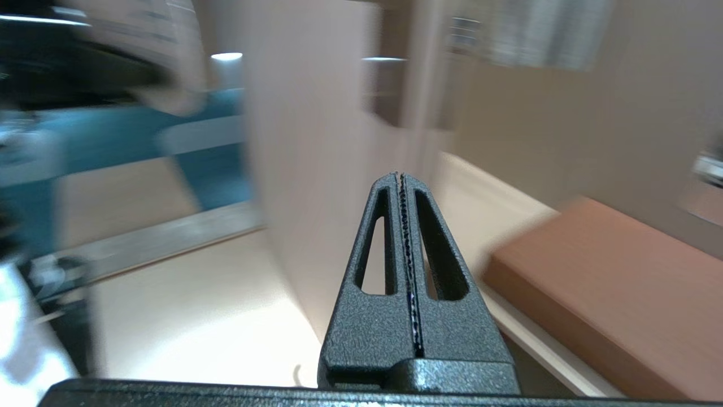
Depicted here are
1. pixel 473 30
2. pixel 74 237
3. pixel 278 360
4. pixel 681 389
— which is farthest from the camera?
pixel 74 237

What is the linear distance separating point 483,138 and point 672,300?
0.706m

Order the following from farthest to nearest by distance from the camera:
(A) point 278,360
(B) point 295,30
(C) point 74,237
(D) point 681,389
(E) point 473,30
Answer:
(C) point 74,237 > (A) point 278,360 > (B) point 295,30 > (D) point 681,389 > (E) point 473,30

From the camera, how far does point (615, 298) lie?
66.5 centimetres

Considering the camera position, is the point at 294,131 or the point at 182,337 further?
the point at 182,337

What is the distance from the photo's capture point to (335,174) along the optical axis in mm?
716

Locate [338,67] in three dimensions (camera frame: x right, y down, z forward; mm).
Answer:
(-40, -227, 582)

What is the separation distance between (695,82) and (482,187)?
0.543 m

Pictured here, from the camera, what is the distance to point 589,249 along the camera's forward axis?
772 mm

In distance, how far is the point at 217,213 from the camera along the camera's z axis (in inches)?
65.52

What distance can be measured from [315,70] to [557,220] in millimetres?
643

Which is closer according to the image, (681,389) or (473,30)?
(473,30)

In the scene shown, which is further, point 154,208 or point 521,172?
point 154,208

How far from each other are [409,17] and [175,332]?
3.933 ft

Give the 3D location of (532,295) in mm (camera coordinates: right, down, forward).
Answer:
(332, 171, 705)

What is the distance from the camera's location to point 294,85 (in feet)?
2.541

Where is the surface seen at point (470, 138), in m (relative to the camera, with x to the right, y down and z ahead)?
(0.376, -0.245, 1.263)

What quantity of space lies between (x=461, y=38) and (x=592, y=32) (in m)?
0.637

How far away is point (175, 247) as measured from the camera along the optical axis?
4.921 feet

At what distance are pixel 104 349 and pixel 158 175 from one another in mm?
1049

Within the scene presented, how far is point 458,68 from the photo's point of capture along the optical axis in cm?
39.5

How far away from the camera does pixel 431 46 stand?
0.394 m

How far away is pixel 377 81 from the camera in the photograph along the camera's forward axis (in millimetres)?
487
